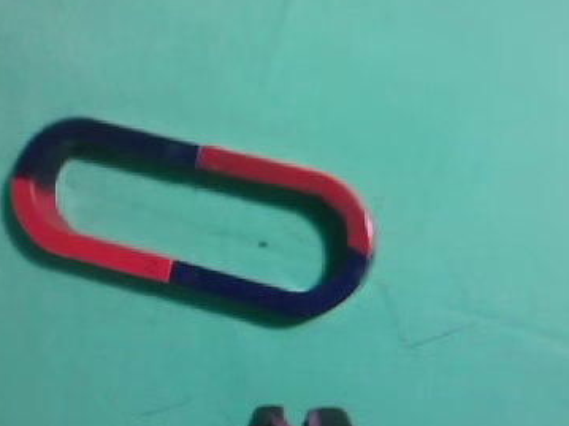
What's the distance to the point at x=279, y=315 from the camera position?
Roughly 39 centimeters.

What's the z-distance of the point at x=549, y=100 from the camera?
Roughly 37 centimeters.

Is the point at x=38, y=30 at less than 57 centimeters from the camera?
Yes.

